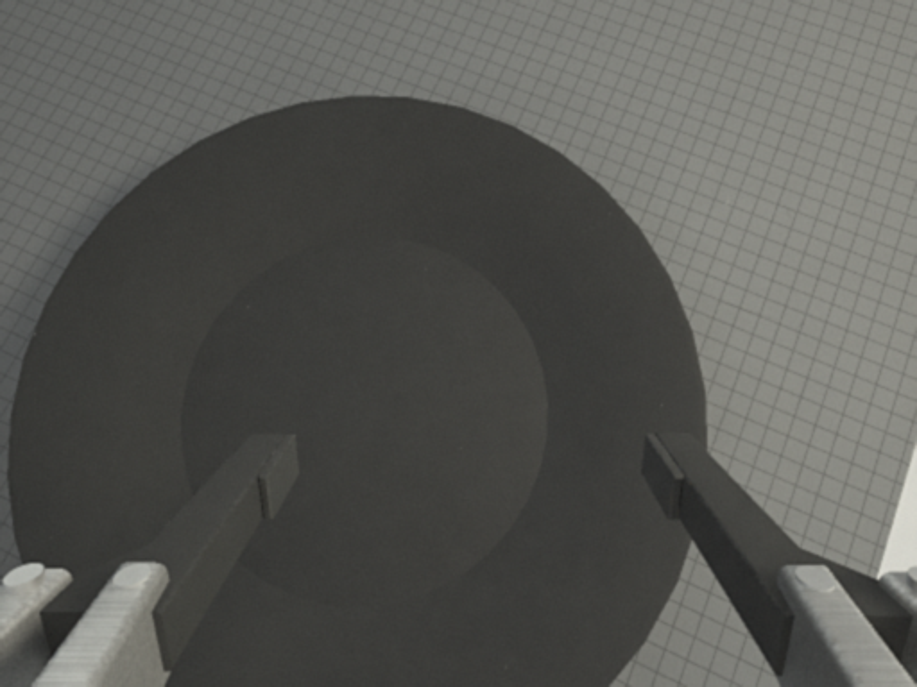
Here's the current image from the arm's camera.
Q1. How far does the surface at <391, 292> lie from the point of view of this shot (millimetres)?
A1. 228 mm

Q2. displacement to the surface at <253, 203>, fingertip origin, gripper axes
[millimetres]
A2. Left 89 mm, then up 49 mm, then forward 122 mm

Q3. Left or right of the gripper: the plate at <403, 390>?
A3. Left

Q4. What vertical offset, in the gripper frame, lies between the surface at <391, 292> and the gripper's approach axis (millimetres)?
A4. Up 14 mm

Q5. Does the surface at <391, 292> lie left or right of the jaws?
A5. Left

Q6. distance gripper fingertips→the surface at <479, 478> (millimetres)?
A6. 90 mm

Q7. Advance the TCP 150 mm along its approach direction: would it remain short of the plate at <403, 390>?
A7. No

